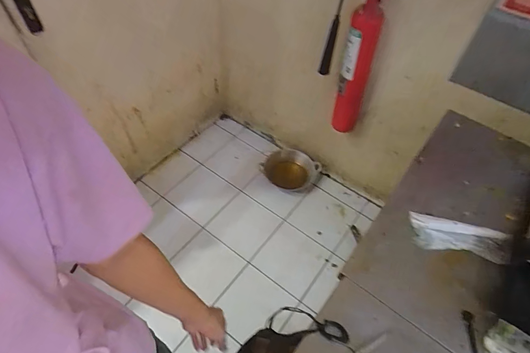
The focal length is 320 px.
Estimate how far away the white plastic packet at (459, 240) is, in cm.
73.9
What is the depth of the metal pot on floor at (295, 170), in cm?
196.8
